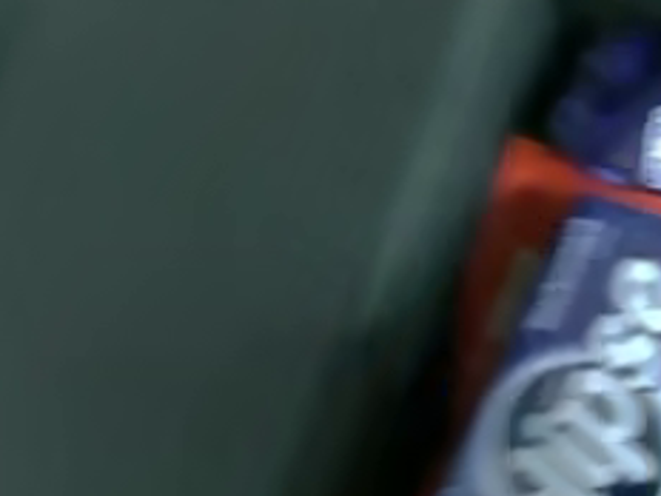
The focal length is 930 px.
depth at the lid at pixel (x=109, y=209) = 0.22m.
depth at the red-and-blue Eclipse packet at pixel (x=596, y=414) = 0.15m.
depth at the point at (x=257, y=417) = 0.17m.
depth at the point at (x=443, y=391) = 0.18m.
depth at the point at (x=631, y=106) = 0.16m.
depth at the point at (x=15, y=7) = 0.29m.
